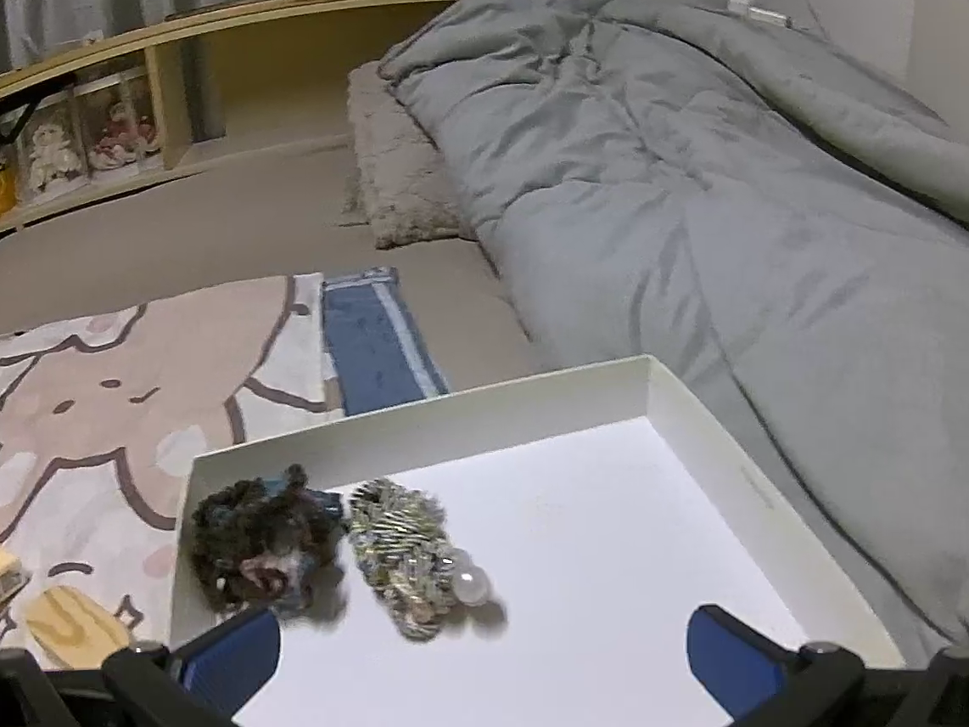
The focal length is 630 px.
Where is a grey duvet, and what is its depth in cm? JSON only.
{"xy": [771, 205], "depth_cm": 42.5}
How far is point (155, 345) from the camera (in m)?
0.555
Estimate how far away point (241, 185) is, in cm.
92.9
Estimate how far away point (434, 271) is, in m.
0.710
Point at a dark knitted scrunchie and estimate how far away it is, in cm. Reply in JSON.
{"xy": [268, 544], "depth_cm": 32.0}
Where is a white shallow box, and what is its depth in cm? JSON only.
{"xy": [755, 477], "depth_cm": 32.9}
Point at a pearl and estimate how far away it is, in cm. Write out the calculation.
Location: (416, 556)
Endpoints: (367, 582), (445, 529)
Apparent size = sqrt((445 - 367)^2 + (582 - 529)^2) = 94 px
Physical size: about 5.0 cm
Depth = focal length * physical size / apparent size = 630 * 5.0 / 94 = 33.5 cm
